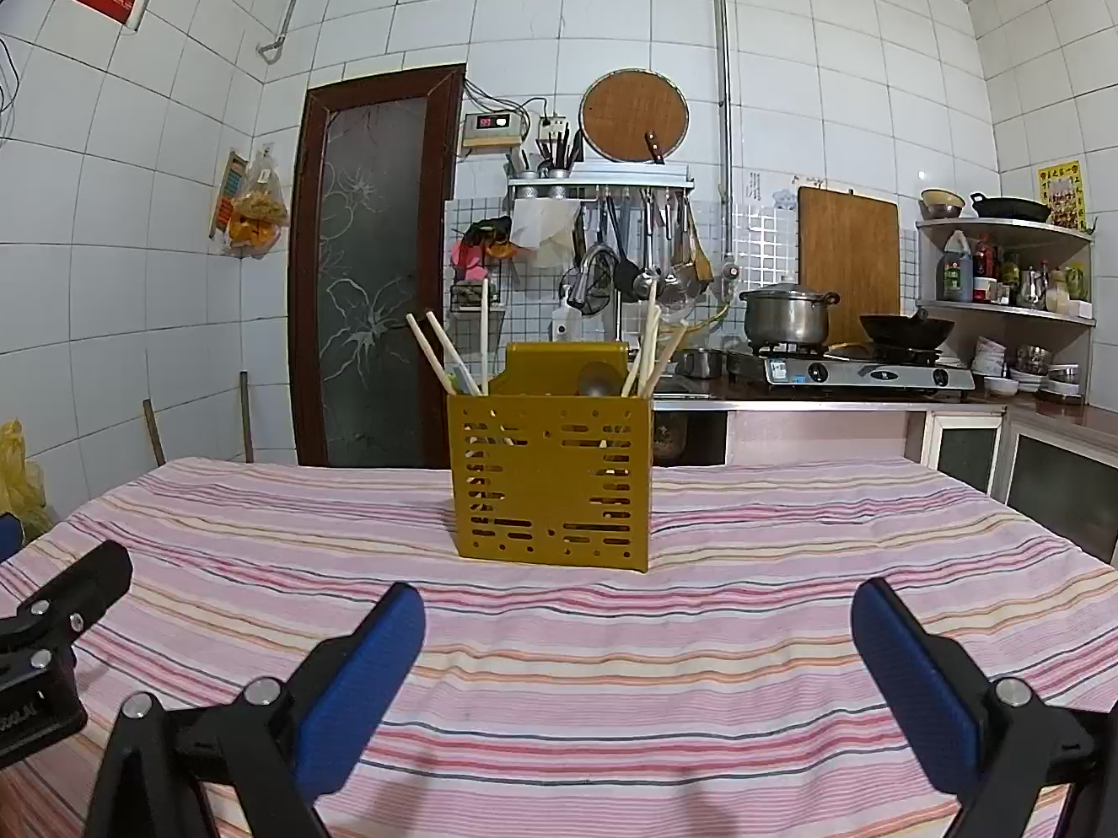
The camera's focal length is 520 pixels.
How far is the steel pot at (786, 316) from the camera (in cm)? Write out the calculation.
Physical size ≈ 24.0 cm
Edges: (743, 318), (828, 319)
Apparent size = √((828 - 743)² + (319 - 318)²) = 85 px
Distance = focal length · physical size / apparent size = 520 · 24.0 / 85 = 146.8 cm
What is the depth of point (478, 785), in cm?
17.2
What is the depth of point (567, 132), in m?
1.53
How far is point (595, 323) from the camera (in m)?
1.61
